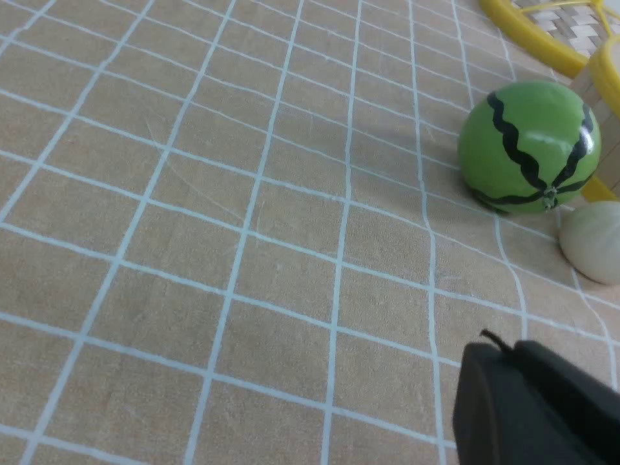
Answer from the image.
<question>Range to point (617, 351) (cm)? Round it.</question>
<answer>32 cm.</answer>
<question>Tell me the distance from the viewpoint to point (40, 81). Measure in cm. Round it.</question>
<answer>29 cm.</answer>
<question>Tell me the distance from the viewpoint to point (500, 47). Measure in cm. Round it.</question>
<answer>57 cm.</answer>
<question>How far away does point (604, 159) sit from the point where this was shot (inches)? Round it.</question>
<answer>16 in.</answer>
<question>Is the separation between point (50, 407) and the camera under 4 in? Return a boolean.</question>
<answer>False</answer>
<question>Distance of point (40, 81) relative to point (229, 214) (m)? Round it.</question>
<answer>0.12 m.</answer>
